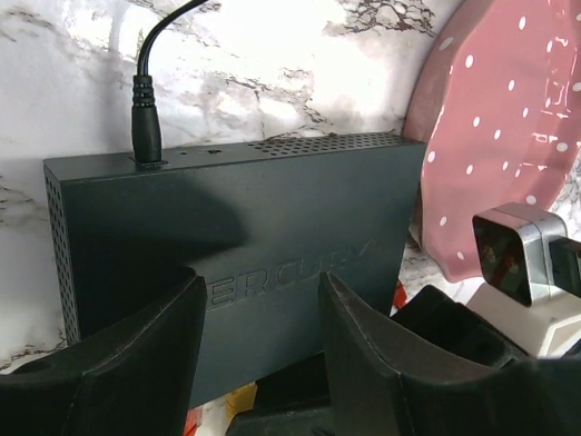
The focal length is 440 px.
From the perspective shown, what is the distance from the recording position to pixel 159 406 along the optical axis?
10.5 cm

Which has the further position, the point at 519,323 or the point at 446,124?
the point at 446,124

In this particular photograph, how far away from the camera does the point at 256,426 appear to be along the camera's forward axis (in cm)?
18.2

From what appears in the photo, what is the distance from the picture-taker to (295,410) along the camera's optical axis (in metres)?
0.183

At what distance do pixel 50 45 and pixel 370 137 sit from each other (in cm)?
13.5

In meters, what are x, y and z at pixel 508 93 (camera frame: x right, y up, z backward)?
(0.130, 0.074, -0.266)

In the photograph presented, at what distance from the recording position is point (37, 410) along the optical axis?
51mm

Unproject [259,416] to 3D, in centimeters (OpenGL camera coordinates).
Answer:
(-1.3, -8.4, -18.2)

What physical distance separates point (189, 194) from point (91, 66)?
0.048 meters

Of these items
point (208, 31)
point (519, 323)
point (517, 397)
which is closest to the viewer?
point (517, 397)

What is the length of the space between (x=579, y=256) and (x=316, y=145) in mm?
121

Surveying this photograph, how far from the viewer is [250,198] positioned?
0.502ft

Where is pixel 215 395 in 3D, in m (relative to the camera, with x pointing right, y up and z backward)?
(-0.031, -0.073, -0.177)

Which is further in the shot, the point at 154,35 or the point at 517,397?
the point at 154,35

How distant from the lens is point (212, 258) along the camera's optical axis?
15.1 centimetres

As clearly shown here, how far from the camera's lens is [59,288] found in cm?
14.5

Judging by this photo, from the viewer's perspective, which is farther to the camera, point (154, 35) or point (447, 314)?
point (447, 314)

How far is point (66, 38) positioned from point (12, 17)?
1.4cm

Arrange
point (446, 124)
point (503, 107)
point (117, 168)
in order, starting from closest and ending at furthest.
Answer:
point (117, 168), point (446, 124), point (503, 107)

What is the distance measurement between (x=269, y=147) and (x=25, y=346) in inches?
4.43

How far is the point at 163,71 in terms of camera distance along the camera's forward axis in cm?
14.3

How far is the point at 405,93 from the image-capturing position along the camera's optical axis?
8.77 inches

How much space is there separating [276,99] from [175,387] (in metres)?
0.113
